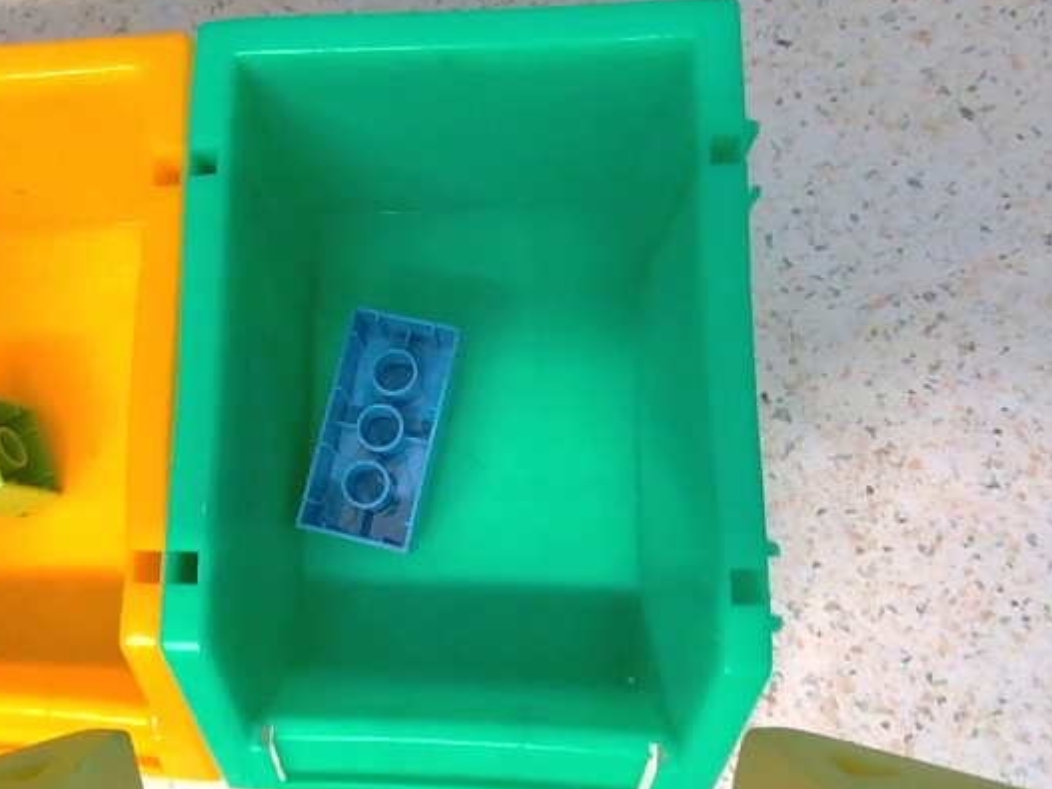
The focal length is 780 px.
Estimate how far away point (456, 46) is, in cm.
17.8
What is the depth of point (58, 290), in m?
0.26
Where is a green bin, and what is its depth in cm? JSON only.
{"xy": [522, 178], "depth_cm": 22.8}
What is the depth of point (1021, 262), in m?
0.23
